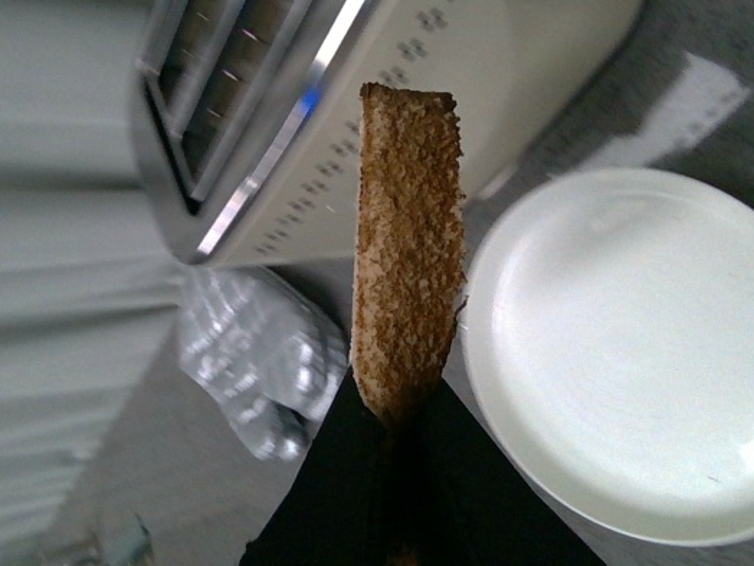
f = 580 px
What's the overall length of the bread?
The estimated length of the bread is 1.9 inches.

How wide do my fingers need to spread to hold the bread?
The bread is approximately 0.6 inches in width.

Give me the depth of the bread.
The depth of the bread is 3.2 inches.

